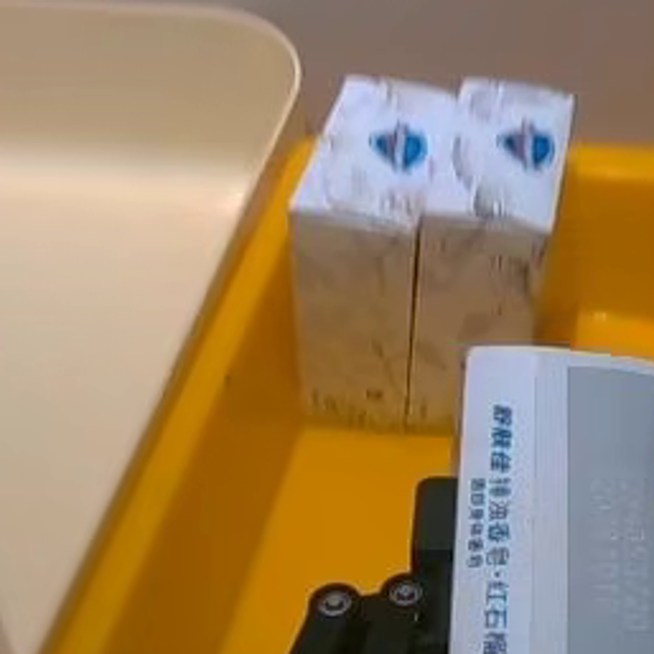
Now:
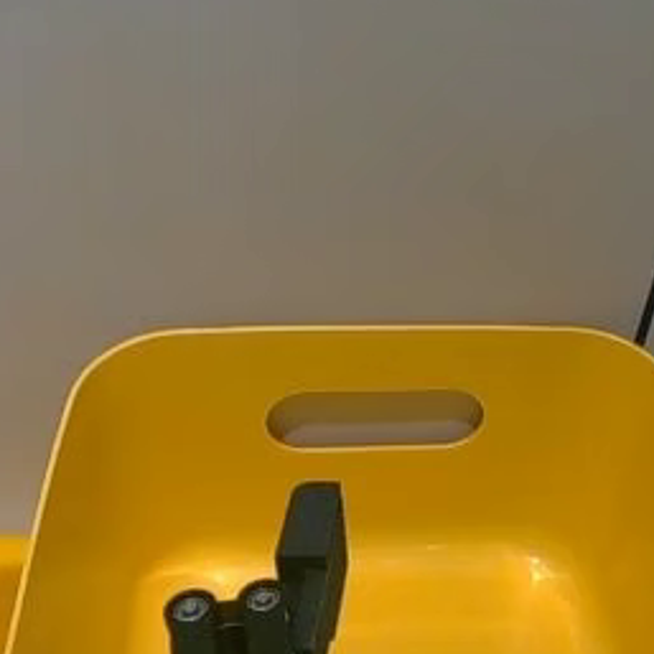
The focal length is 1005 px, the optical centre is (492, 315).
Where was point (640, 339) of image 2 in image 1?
out of view
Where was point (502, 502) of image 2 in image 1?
out of view
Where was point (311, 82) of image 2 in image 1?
out of view
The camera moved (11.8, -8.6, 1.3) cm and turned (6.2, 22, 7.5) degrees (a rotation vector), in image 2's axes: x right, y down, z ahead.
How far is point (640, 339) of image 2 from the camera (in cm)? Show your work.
Same point in image 1: out of view, so can't triangulate
Depth: about 37.7 cm
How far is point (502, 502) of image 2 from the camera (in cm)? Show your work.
Same point in image 1: out of view, so can't triangulate
Depth: about 41.7 cm
